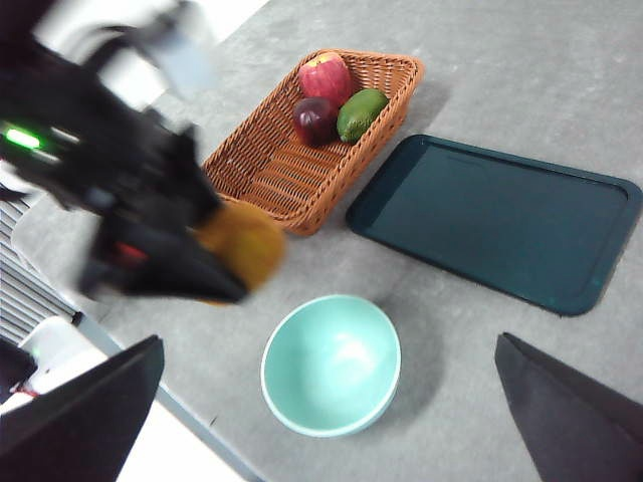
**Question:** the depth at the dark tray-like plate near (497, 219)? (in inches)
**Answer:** about 18.2 inches

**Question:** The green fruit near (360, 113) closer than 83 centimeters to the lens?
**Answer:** yes

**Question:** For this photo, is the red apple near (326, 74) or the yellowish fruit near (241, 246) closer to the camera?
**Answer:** the yellowish fruit

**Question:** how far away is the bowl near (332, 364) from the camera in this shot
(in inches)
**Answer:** about 16.6 inches

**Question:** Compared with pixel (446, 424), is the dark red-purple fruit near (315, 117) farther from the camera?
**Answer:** yes

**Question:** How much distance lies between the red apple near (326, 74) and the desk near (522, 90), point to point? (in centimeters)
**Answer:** about 24.8 centimeters

